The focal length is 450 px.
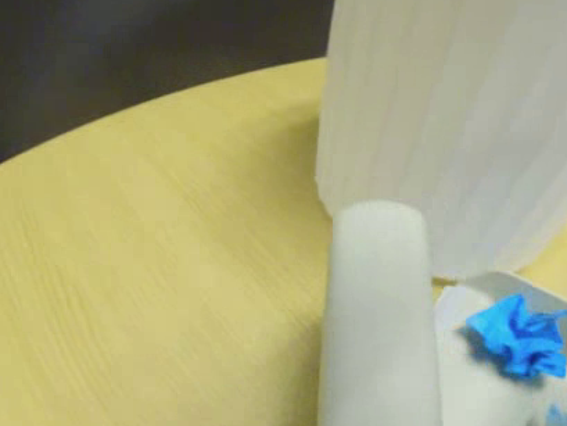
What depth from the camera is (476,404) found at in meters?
0.199

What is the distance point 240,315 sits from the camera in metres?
0.245

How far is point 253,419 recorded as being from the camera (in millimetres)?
196

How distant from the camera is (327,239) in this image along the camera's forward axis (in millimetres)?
293

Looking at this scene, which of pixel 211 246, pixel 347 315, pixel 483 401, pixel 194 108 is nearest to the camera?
pixel 347 315

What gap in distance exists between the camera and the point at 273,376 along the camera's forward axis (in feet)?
0.704

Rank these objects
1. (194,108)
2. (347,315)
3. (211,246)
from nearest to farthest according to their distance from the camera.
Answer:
(347,315), (211,246), (194,108)

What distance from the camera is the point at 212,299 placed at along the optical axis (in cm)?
25.4

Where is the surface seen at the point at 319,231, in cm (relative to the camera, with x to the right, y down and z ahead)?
(2.4, 1.4, 29.8)

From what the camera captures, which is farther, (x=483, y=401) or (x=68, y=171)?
(x=68, y=171)

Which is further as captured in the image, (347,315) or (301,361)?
(301,361)

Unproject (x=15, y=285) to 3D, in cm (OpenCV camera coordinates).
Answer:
(-18.6, 4.0, 26.4)

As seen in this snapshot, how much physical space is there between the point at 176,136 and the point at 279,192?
0.423ft

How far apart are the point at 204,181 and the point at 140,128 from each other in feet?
0.400

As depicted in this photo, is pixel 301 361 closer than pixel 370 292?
No

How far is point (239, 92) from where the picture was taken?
1.514 ft

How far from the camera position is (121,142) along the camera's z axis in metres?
0.390

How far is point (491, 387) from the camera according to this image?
206 mm

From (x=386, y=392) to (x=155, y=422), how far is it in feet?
0.470

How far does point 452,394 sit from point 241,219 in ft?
0.613

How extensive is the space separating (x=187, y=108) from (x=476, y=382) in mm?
377

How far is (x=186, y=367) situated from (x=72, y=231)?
0.506ft

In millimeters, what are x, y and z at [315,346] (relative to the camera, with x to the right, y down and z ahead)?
(16, 81, 229)
